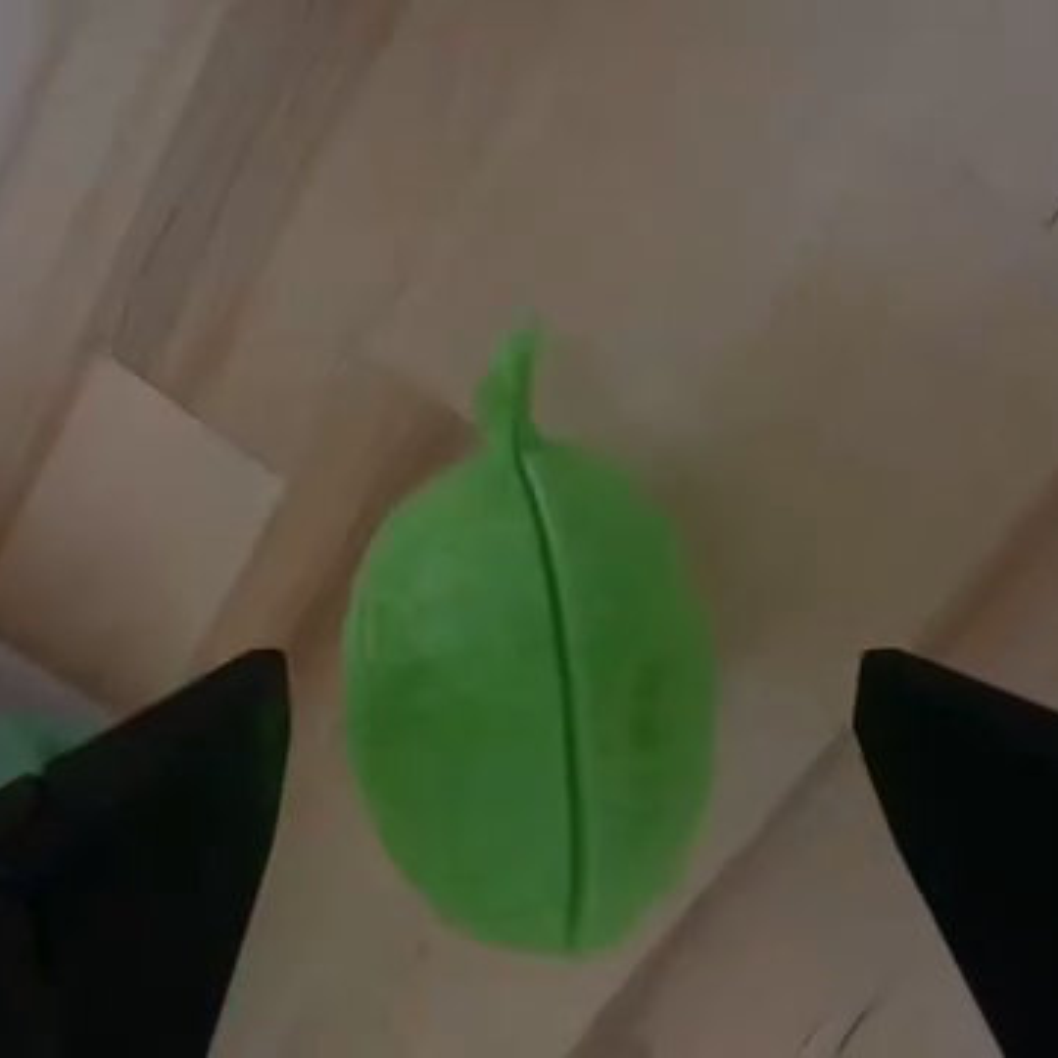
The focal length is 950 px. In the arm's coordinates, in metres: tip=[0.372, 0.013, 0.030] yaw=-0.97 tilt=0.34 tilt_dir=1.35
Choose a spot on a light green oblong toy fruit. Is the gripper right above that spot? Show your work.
Light green oblong toy fruit: at (533, 721)
Spot straight below the gripper: (591, 690)
Error right in the picture ≈ -0.007 m
Error up in the picture ≈ -0.004 m
Picture right, in the arm's axes = (cos(yaw), sin(yaw)) = (cos(-0.97), sin(-0.97)) = (0.565, -0.825)
Picture up, in the arm's axes = (-sin(yaw), cos(yaw)) = (0.825, 0.565)
Move = error right * picture right + error up * picture up = -0.007 * (0.565, -0.825) + (-0.004) * (0.825, 0.565) = (-0.007, 0.004) m
New position = tip + move = (0.372, 0.013) + (-0.007, 0.004) = (0.365, 0.017) m
Length of the move = sqrt((-0.007)^2 + 0.004^2) = 0.008 m
Lined up (within 0.02 m)? 0.008 < 0.02, so yes
